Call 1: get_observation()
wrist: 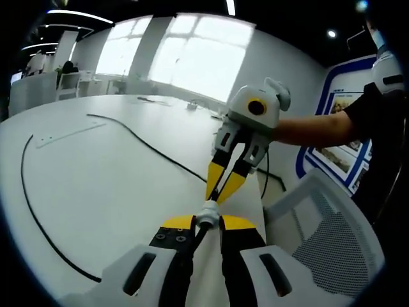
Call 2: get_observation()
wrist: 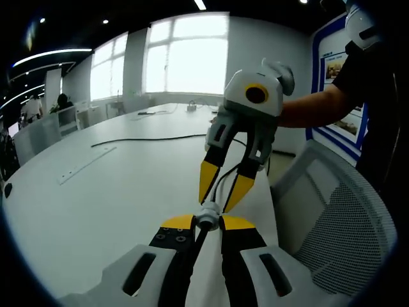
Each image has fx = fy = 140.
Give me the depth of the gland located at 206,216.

about 0.11 m

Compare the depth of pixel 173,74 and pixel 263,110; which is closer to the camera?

pixel 263,110

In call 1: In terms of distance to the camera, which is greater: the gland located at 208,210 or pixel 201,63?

pixel 201,63

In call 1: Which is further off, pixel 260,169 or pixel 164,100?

pixel 260,169

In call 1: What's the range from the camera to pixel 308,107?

about 1.74 m

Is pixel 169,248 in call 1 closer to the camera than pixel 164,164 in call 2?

yes

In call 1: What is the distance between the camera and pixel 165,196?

about 0.23 m

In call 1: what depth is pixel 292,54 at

about 1.51 m

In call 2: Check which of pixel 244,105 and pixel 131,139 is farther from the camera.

pixel 131,139

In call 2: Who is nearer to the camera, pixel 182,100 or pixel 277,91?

pixel 277,91

